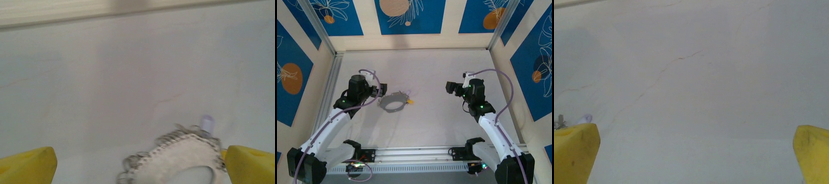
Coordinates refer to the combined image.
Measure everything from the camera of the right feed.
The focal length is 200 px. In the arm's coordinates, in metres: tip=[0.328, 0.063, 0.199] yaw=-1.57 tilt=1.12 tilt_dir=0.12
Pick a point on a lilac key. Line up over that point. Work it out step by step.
Lilac key: pixel (584, 118)
Where the gripper would land: (732, 179)
Error right in the picture ~ -0.253 m
Error up in the picture ~ 0.098 m
Picture right, in the arm's axes = (cos(yaw), sin(yaw)) = (cos(-1.57), sin(-1.57)) = (0.001, -1.000)
Picture up, in the arm's axes = (-sin(yaw), cos(yaw)) = (1.000, 0.001)
Move = error right * picture right + error up * picture up = -0.253 * (0.001, -1.000) + 0.098 * (1.000, 0.001) = (0.098, 0.253) m
New position = tip + move = (0.328, 0.063) + (0.098, 0.253) = (0.426, 0.316) m
Distance to move = sqrt(0.098**2 + 0.253**2) = 0.271 m
Lined up before moving (within 0.02 m)? 0.271 >= 0.02, so no
